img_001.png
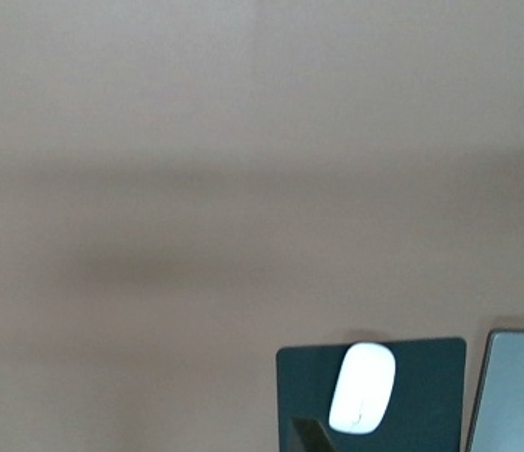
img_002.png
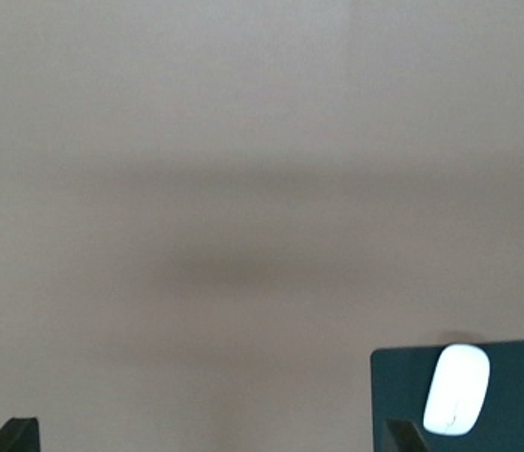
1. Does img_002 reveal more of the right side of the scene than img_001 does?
no
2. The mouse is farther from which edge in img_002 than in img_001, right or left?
left
